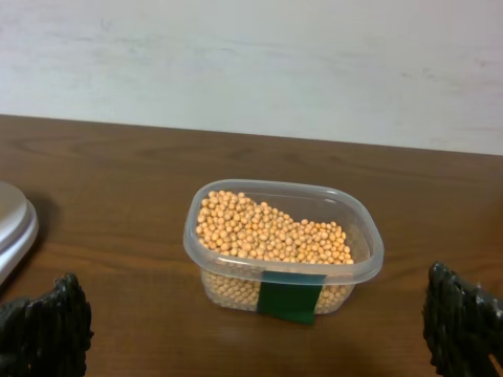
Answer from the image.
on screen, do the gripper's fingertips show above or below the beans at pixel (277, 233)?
Below.
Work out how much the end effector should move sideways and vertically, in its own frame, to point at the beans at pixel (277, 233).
Right 2 centimeters, down 8 centimeters.
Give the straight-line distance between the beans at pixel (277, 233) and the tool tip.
19 centimeters.
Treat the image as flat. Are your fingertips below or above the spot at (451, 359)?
Above.
